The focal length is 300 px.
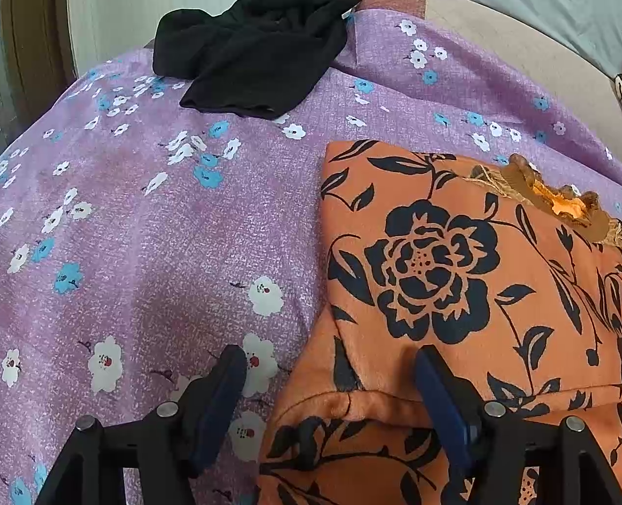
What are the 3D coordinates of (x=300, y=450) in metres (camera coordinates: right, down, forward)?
(-0.004, 0.063, 0.081)

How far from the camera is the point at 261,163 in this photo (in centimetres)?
21.0

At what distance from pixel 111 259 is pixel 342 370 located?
0.136m

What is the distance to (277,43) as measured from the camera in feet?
0.949

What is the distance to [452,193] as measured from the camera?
6.28 inches

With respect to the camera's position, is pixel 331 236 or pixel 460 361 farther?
pixel 331 236

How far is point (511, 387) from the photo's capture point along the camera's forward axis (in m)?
0.098

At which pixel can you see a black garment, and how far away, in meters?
(256, 48), 0.278 meters

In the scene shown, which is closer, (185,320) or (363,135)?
(185,320)

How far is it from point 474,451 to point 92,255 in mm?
198

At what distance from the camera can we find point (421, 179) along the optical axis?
169 mm

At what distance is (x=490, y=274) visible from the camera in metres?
0.128

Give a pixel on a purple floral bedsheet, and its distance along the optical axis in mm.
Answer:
(134,229), 156 mm

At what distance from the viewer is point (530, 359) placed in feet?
0.343

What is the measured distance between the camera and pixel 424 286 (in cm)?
12.6

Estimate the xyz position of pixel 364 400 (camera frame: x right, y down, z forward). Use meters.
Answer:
(0.018, 0.052, 0.096)

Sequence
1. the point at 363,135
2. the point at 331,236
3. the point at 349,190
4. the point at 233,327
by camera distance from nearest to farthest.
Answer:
the point at 233,327
the point at 331,236
the point at 349,190
the point at 363,135

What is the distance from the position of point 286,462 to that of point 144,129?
11.58 inches

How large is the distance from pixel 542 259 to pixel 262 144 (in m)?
0.216
